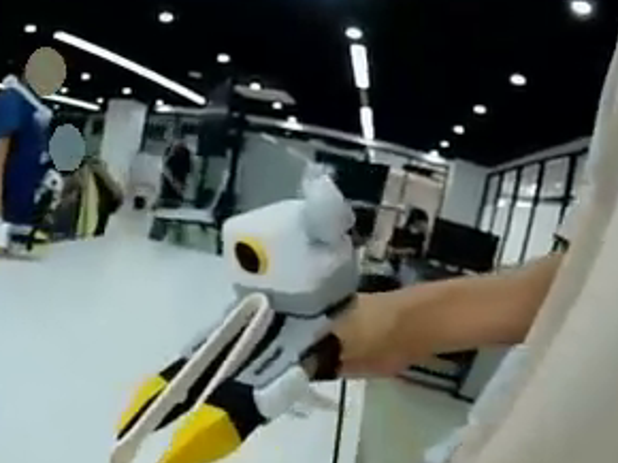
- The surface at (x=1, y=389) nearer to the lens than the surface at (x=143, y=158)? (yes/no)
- yes
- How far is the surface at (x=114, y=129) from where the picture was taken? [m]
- Somewhere near 5.7 m.
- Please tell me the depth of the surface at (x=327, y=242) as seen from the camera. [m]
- The surface at (x=327, y=242) sits about 0.3 m away.
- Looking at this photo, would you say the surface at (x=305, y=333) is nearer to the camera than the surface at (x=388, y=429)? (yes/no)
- yes
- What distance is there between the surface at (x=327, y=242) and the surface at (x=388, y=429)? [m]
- Close to 2.4 m.
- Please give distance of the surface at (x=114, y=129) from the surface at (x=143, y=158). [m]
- Around 0.6 m.
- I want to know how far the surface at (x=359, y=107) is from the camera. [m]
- The surface at (x=359, y=107) sits about 6.1 m away.
